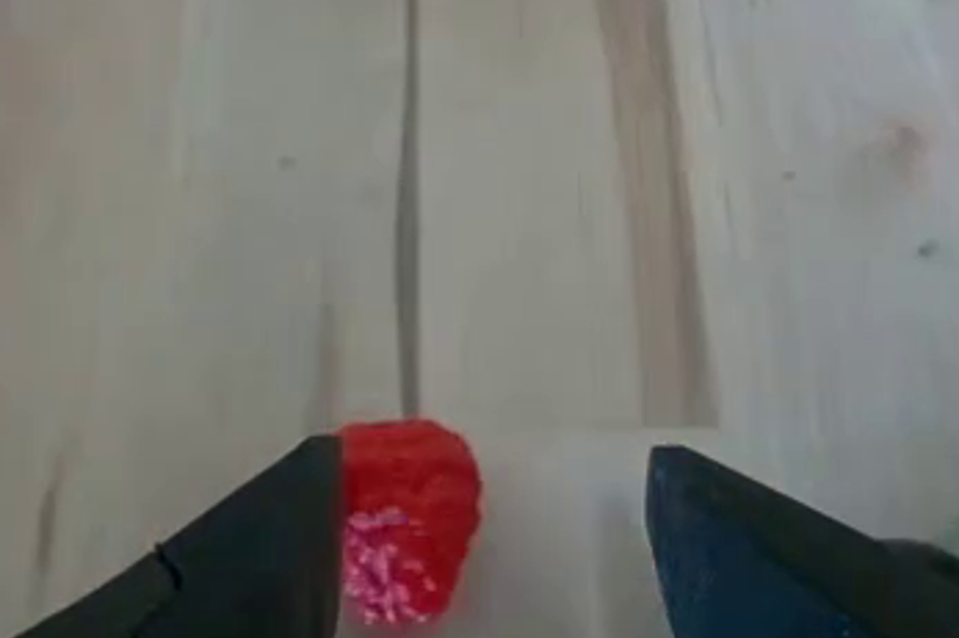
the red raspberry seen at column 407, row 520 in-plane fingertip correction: 0.4 inches to the left; 0.3 inches down
